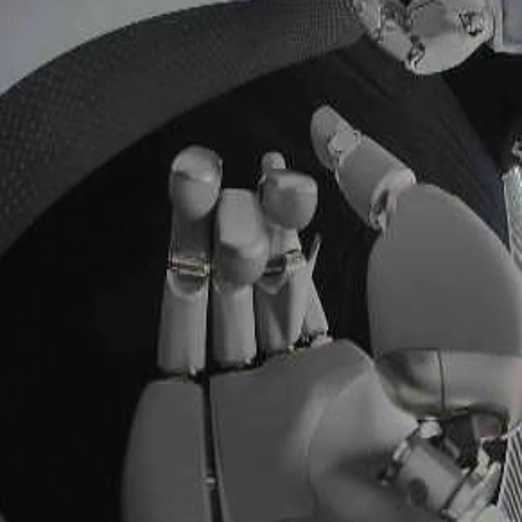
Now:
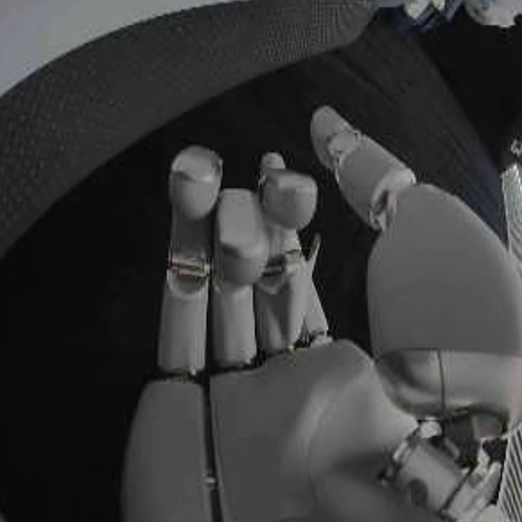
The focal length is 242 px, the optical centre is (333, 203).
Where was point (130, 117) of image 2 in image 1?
[134, 115]
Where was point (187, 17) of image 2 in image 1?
[192, 15]
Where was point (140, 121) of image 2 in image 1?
[144, 119]
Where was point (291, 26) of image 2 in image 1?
[294, 26]
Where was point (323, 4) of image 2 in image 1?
[325, 4]
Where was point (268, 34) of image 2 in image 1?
[271, 34]
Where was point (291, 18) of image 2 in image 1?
[294, 18]
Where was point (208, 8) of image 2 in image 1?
[213, 7]
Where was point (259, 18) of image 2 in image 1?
[262, 18]
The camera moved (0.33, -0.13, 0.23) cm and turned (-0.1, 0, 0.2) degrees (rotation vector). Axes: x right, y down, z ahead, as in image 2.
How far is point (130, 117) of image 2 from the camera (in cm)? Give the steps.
Same point in image 1: (134, 115)
Lens distortion: too large to triangulate
Estimated depth ≈ 19.3 cm
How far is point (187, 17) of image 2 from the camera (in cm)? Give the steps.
Same point in image 1: (192, 15)
Lens distortion: too large to triangulate
Estimated depth ≈ 17.8 cm
